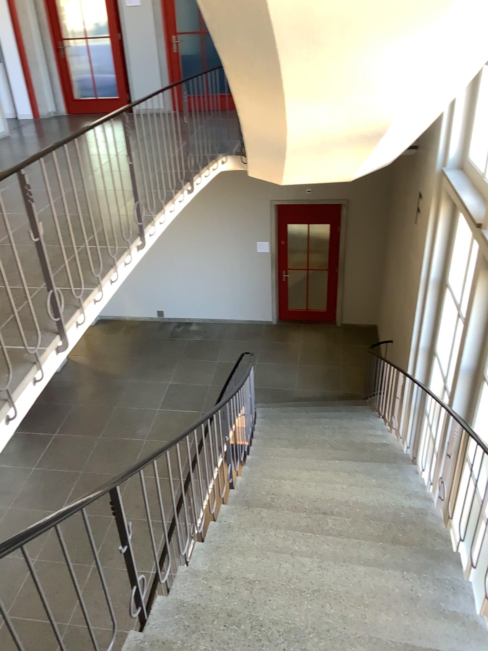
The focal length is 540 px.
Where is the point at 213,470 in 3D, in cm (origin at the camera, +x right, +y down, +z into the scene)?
(-21, 106, 378)

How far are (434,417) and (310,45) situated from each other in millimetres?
2974

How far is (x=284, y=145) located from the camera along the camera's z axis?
4418mm

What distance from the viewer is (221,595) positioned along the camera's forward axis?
2.78m

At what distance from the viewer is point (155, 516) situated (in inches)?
104

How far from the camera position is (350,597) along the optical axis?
2.82 meters

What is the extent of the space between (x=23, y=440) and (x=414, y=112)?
3189mm

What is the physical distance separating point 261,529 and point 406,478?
1.79m

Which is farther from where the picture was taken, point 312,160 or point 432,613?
point 312,160

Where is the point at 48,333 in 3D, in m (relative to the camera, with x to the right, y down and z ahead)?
(-1.02, 0.08, 2.85)

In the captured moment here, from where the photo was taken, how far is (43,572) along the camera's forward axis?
1.70 m

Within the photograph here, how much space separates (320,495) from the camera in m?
4.24

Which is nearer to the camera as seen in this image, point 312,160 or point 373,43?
point 373,43

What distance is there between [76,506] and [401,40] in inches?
99.9

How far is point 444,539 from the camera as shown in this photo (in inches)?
142

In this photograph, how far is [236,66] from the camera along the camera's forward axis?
314 cm

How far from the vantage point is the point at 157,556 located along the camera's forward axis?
8.81 feet

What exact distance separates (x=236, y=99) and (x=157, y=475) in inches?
99.4

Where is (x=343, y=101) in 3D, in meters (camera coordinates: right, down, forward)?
(0.63, -1.36, 3.40)

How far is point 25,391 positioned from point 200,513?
1546 mm
